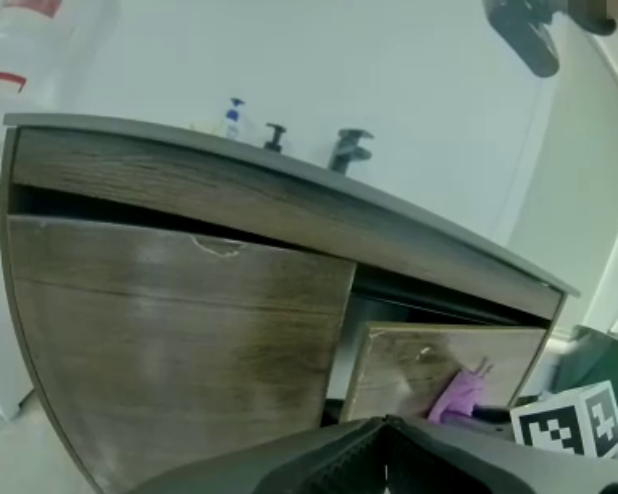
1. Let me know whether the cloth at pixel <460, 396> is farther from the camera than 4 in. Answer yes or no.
Yes
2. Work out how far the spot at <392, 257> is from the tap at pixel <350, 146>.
Roughly 16 in.
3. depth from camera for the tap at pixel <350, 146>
It's about 22 in away.
